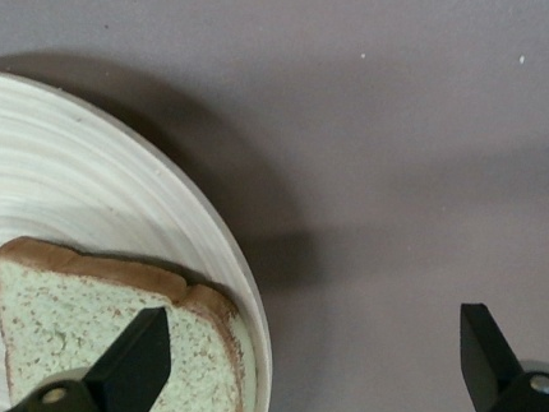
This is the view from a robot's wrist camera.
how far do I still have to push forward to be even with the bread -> 83 millimetres
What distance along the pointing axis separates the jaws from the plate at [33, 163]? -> 90 millimetres
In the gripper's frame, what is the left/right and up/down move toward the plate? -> left by 147 millimetres; up by 35 millimetres
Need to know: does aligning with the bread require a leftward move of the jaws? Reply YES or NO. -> YES
